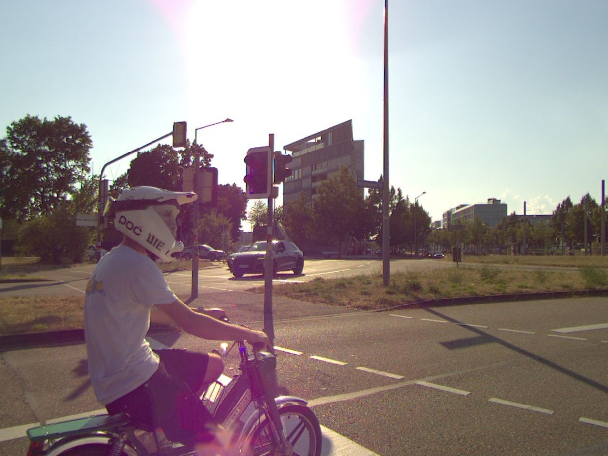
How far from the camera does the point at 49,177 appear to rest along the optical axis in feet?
239

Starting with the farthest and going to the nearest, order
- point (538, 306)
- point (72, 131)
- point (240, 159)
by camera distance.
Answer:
point (72, 131), point (538, 306), point (240, 159)

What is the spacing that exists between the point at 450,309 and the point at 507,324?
1.59 m

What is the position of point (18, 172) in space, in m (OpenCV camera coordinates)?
(-43.13, -8.14, 69.06)

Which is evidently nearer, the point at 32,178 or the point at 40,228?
the point at 40,228

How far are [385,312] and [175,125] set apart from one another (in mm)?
12620

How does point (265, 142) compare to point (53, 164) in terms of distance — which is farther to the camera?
point (53, 164)

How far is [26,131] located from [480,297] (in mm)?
76477

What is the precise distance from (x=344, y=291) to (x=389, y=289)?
1063mm

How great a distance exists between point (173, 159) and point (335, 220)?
25140 millimetres

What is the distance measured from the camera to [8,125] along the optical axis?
6491 centimetres

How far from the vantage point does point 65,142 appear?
65.1 m

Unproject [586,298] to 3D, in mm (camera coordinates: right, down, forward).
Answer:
(6850, 1656, 12866)

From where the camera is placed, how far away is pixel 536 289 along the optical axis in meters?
13.9

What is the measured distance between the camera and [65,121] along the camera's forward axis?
225ft

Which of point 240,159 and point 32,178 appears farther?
point 32,178

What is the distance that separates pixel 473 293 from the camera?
12.5 metres

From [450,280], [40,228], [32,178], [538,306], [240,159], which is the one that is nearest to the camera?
[240,159]

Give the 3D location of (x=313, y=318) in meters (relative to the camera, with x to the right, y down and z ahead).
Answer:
(0.15, 1.54, 8.74)

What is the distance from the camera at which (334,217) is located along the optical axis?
70550mm

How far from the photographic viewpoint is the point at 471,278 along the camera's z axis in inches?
619

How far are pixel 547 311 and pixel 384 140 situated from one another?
254 inches

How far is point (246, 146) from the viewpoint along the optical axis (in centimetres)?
976
